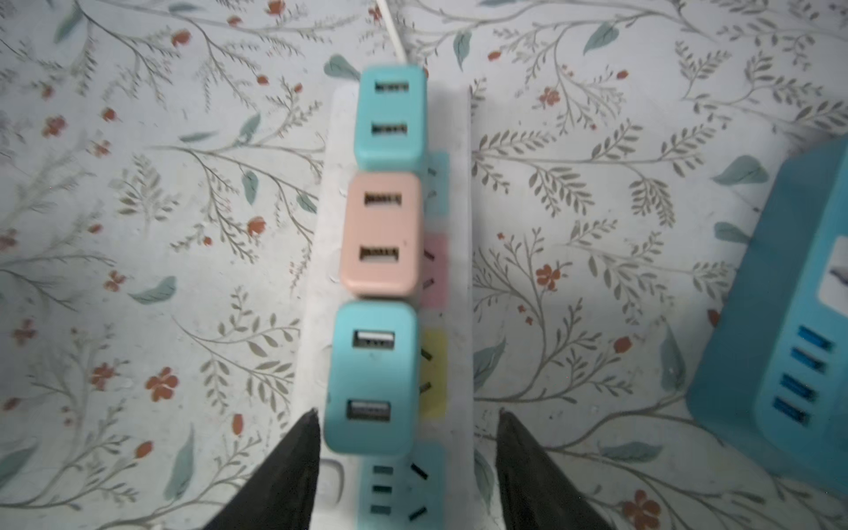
Is the pink socket near x=384, y=216 narrow enough for the fingers, given they open to 5 centimeters? yes
Is the teal plug near x=390, y=137 more than 5.1 centimeters wide? no
Measured from the camera's view, what's the offset of the pink socket near x=384, y=216 from the white power strip near x=445, y=424 in left/right, up/down and forward/back? In centimeters, please. A rough figure will do. left 2 centimeters; up 8 centimeters; back 2 centimeters
